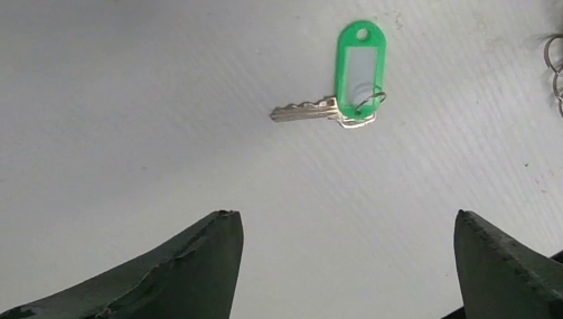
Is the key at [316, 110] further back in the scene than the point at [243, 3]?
yep

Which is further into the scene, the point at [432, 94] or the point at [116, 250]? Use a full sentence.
Of the two, the point at [432, 94] and the point at [116, 250], the farther is the point at [116, 250].

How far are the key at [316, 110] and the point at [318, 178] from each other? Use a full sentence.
The 3D distance between the key at [316, 110] and the point at [318, 178] comes to 4.3 cm.

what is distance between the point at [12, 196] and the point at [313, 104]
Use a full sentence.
The 3D distance between the point at [12, 196] and the point at [313, 104] comes to 15.4 cm.

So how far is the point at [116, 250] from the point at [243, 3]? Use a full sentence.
The distance separating the point at [116, 250] and the point at [243, 3] is roughly 15.6 cm.

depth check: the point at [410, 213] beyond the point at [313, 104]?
yep

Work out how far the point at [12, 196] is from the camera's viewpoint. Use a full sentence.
The estimated depth of the point at [12, 196] from the camera is 25.6 cm.

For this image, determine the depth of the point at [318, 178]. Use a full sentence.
The point at [318, 178] lies at roughly 26.9 cm from the camera.

